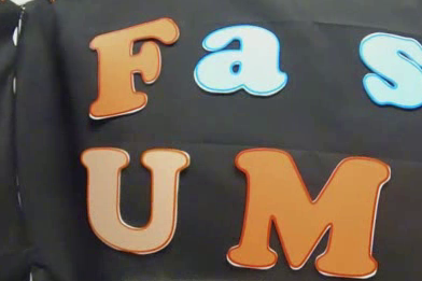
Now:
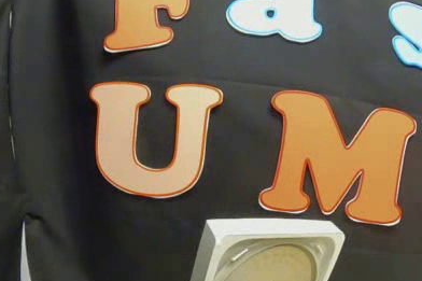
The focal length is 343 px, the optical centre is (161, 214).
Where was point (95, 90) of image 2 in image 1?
[84, 155]
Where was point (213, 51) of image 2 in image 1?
[183, 112]
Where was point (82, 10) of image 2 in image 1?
[73, 74]
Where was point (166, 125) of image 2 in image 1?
[143, 187]
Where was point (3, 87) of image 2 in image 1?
[10, 151]
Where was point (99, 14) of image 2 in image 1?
[86, 80]
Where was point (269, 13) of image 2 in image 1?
[235, 68]
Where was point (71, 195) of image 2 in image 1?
[74, 247]
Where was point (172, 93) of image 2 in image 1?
[147, 157]
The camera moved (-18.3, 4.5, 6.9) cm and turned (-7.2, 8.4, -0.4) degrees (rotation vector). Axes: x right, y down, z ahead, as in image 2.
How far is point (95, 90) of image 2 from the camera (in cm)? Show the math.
In image 1: (84, 155)
Lens distortion: too large to triangulate
Depth ≈ 81.5 cm
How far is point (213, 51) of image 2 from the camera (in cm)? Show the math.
In image 1: (183, 112)
Lens distortion: too large to triangulate
Depth ≈ 72.0 cm
